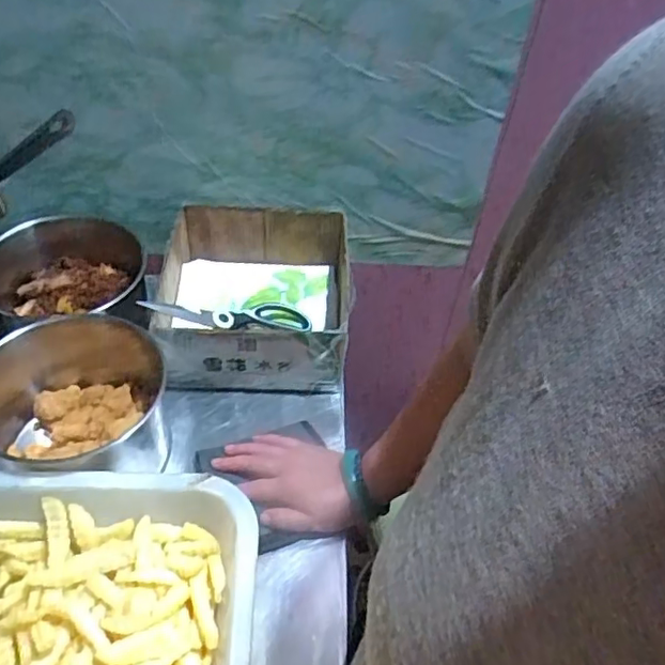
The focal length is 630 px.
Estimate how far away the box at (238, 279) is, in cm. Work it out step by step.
Endpoints: (156, 299), (350, 299)
True span ≈ 23.0 cm
Apparent span = 350 - 156 = 194 px
Distance from the camera = focal length × true span / apparent span = 630 × 23.0 / 194 = 74.7 cm
